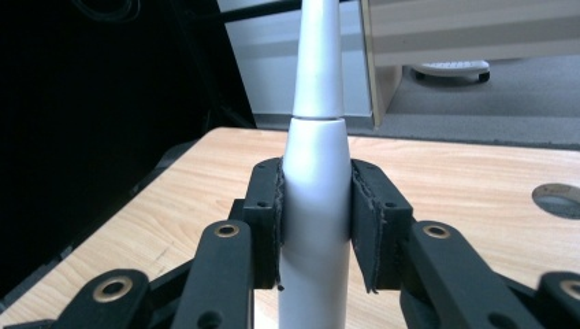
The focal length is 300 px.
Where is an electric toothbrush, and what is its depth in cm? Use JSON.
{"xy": [315, 199], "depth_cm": 9.0}
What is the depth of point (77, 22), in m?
0.927
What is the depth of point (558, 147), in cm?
108.8
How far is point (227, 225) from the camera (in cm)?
7.2
